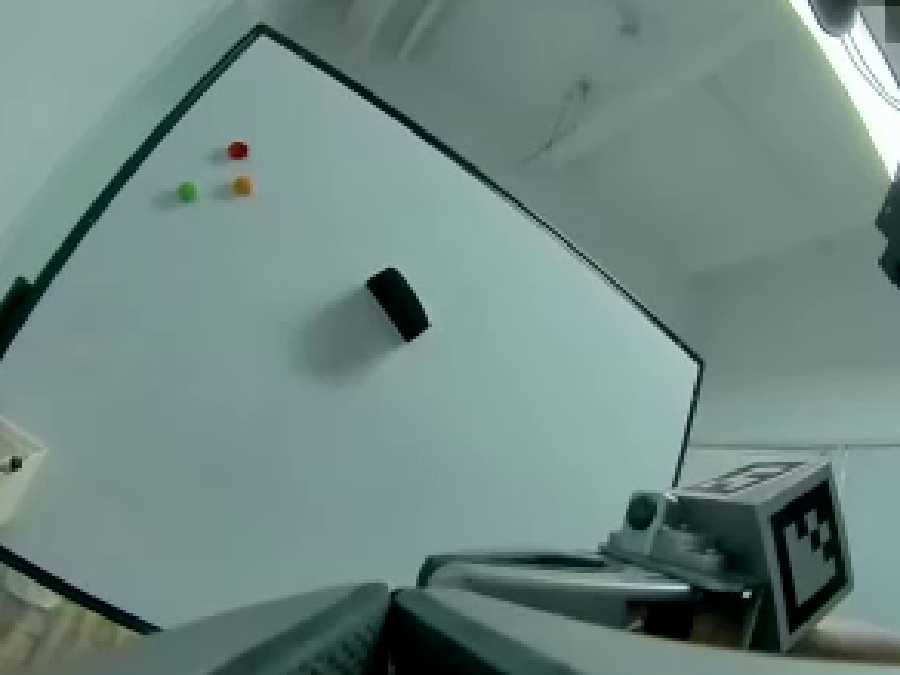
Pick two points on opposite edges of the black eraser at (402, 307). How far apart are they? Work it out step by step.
Physical size ≈ 10.4 cm
Opposite edges: (377, 272), (420, 332)
Size in pixels = √((420 − 377)² + (332 − 272)²) = 74 px
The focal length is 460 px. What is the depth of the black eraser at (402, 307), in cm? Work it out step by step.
Depth = focal length × physical size / size in pixels = 460 × 10.4 / 74 = 64.6 cm
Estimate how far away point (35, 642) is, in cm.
125.8
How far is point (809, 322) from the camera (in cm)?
255.3
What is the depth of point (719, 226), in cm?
279.4
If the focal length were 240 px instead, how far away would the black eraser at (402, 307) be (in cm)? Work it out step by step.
Depth = focal length × physical size / size in pixels = 240 × 10.4 / 74 = 33.7 cm
